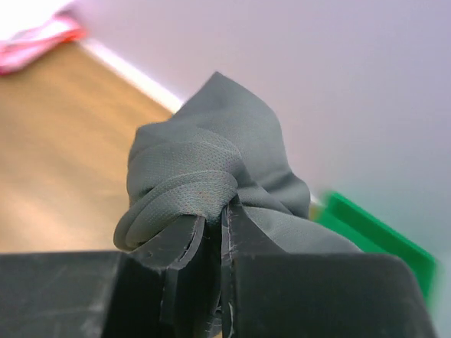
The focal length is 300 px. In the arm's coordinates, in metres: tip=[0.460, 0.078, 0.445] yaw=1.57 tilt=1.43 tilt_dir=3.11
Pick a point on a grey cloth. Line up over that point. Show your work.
Grey cloth: pixel (219, 151)
Going straight down, the gripper lands at: (217, 195)
Gap right in the image ≈ -0.004 m
Gap up in the image ≈ 0.009 m
Image right, in the arm's axes = (cos(yaw), sin(yaw)) = (cos(1.57), sin(1.57)) = (0.001, 1.000)
Image up, in the arm's axes = (-sin(yaw), cos(yaw)) = (-1.000, 0.001)
Move = gap right * image right + gap up * image up = -0.004 * (0.001, 1.000) + 0.009 * (-1.000, 0.001) = (-0.009, -0.004) m
Goal = tip + move = (0.460, 0.078) + (-0.009, -0.004) = (0.451, 0.074) m
Length of the move = sqrt((-0.009)^2 + (-0.004)^2) = 0.010 m
Lined up before moving (within 0.02 m)? 0.010 < 0.02, so yes
